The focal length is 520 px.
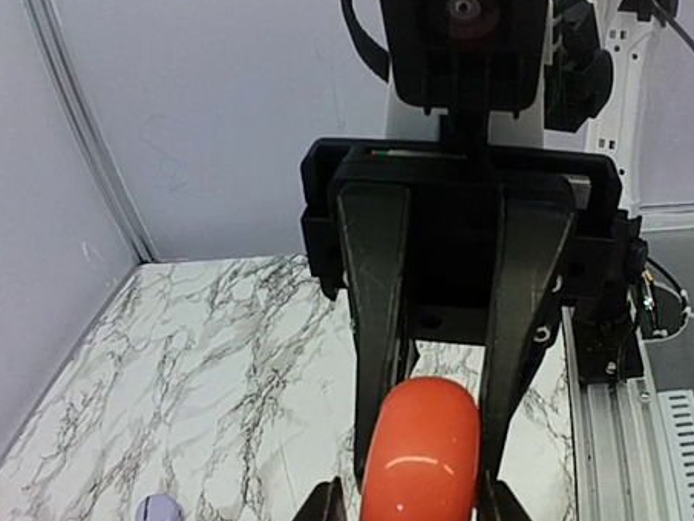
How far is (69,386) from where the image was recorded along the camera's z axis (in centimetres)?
67.6

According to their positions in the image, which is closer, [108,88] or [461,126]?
[461,126]

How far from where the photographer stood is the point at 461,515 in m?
0.081

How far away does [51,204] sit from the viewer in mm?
749

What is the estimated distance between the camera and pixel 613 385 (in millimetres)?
462

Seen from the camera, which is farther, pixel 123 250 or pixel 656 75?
pixel 123 250

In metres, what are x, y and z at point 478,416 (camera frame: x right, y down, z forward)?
(0.026, 0.032, 0.100)

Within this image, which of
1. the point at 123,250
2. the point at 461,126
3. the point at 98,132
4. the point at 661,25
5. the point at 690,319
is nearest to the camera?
the point at 461,126

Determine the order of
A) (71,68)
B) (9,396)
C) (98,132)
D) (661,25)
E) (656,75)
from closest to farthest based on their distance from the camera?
(661,25) → (656,75) → (9,396) → (71,68) → (98,132)

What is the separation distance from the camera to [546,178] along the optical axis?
14.1 cm

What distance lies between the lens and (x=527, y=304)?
119mm

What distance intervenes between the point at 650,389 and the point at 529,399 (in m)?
0.125

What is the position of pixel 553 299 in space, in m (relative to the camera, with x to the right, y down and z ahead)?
(0.052, 0.010, 0.123)

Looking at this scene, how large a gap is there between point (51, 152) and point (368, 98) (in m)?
0.524

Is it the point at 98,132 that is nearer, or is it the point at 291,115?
the point at 291,115

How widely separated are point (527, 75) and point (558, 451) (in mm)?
409

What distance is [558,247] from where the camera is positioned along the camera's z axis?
12.4 cm

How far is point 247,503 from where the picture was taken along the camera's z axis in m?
0.467

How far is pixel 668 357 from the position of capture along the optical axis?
46.1 centimetres

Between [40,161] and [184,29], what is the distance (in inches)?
12.43

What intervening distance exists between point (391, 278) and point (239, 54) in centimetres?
64.7

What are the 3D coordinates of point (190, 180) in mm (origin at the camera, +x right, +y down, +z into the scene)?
(-264, -132, 836)

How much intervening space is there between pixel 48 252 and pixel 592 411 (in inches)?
31.07
